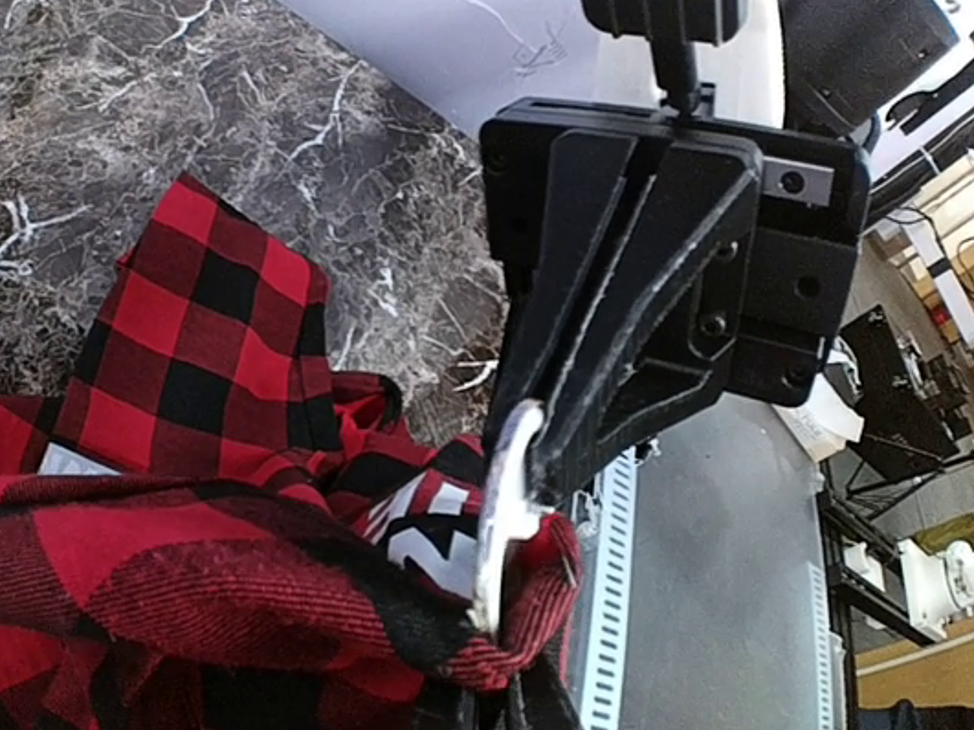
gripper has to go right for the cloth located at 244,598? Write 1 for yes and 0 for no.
0
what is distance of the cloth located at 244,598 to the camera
The cloth located at 244,598 sits 10 cm from the camera.
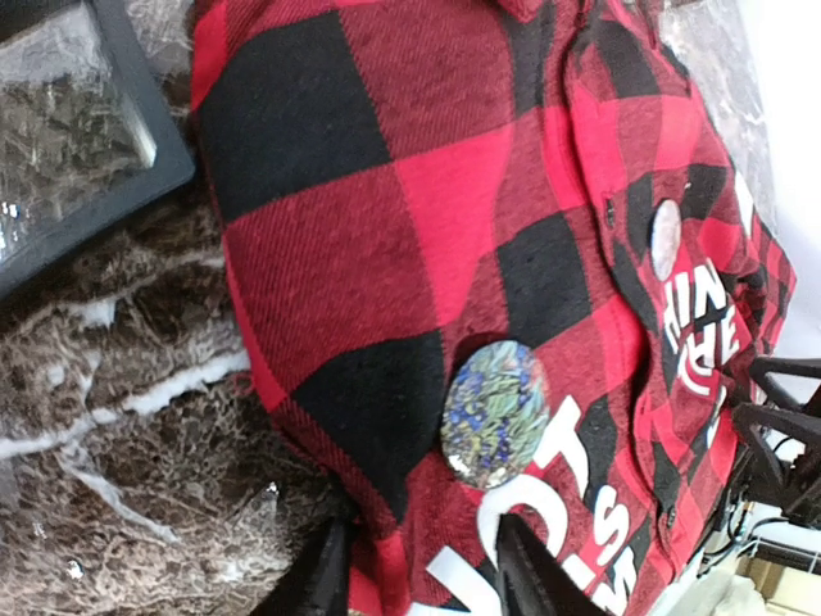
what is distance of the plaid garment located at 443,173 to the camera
The plaid garment sits 9 cm from the camera.
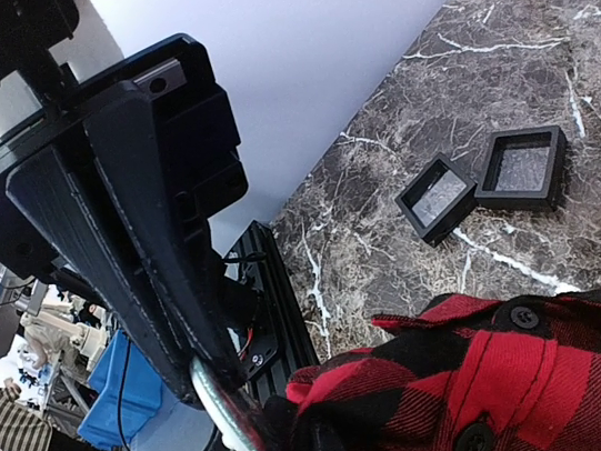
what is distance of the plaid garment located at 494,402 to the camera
The plaid garment located at 494,402 sits 8 cm from the camera.
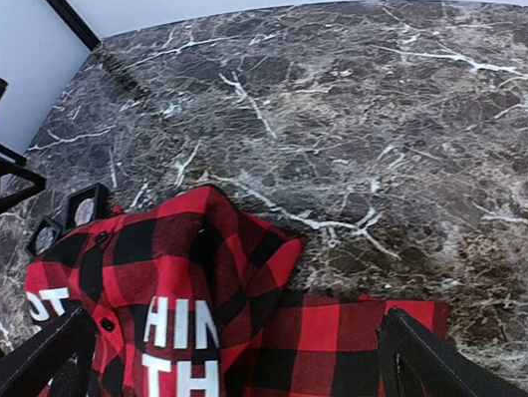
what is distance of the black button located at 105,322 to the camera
The black button located at 105,322 sits 25 cm from the camera.
